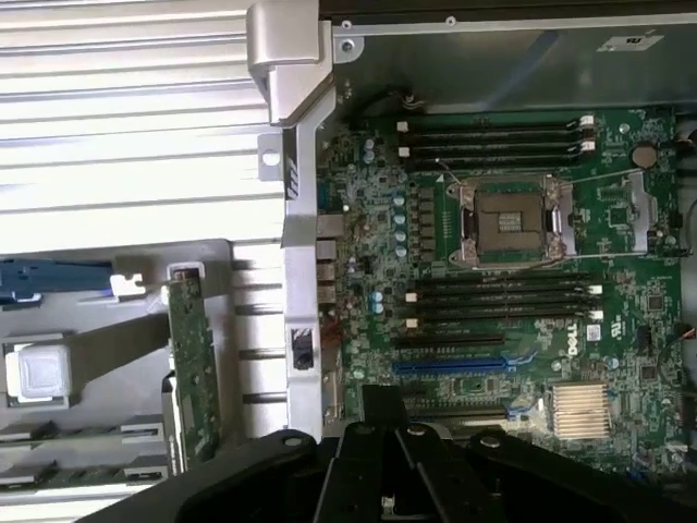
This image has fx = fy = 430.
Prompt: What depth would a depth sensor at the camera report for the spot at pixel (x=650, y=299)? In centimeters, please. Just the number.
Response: 35.2

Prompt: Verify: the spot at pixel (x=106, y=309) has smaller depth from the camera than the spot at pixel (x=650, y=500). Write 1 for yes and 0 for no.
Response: 0

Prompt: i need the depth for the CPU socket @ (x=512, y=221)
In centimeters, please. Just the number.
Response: 35.3

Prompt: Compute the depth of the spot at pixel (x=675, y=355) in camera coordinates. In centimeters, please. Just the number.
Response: 35.2

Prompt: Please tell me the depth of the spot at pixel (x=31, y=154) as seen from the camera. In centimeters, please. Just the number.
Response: 38.0

